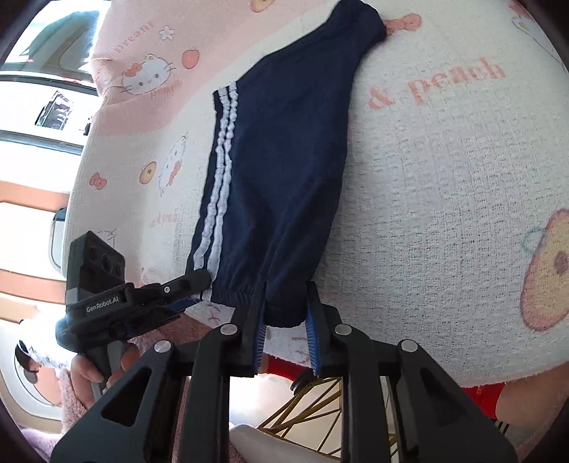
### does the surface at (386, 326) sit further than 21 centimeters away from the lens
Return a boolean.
false

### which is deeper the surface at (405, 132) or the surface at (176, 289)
the surface at (176, 289)

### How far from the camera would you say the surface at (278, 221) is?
roughly 14.3 centimeters

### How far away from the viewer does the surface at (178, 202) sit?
roughly 29.6 centimeters

